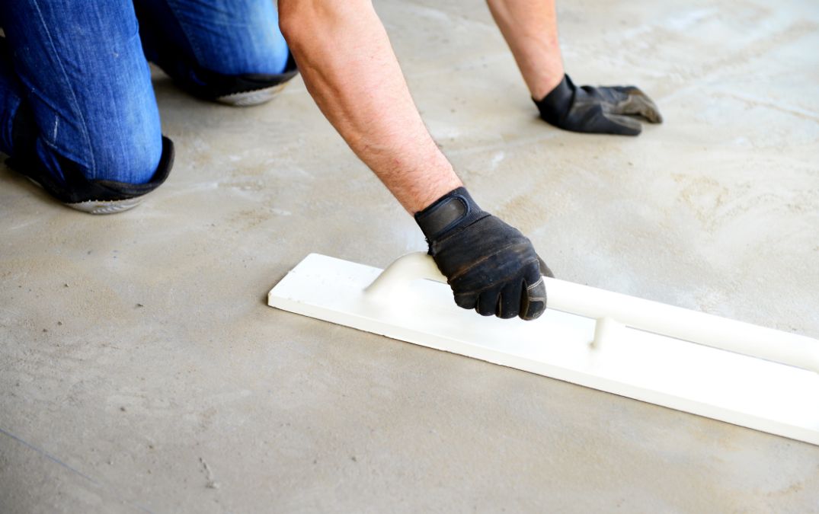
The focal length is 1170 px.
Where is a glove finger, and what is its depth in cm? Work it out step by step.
Position in the image: (532, 295)
Endpoints: (531, 318), (535, 266)
Apparent span = √((535 − 531)² + (318 − 266)²) = 52 px
Physical span ≈ 5.8 cm
Depth = focal length × physical span / apparent span = 1170 × 5.8 / 52 = 130.5 cm
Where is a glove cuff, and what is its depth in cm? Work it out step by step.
Position in the image: (449, 215)
Endpoints: (420, 227), (476, 203)
Apparent span = √((476 − 420)² + (227 − 203)²) = 61 px
Physical span ≈ 6.7 cm
Depth = focal length × physical span / apparent span = 1170 × 6.7 / 61 = 128.5 cm
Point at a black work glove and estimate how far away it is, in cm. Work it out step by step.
Position in the image: (484, 258)
Endpoints: (430, 205), (538, 315)
Apparent span = √((538 − 430)² + (315 − 205)²) = 154 px
Physical span ≈ 17.0 cm
Depth = focal length × physical span / apparent span = 1170 × 17.0 / 154 = 129.2 cm
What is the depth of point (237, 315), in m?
1.403
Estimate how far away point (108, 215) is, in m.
1.583
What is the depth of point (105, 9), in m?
1.482
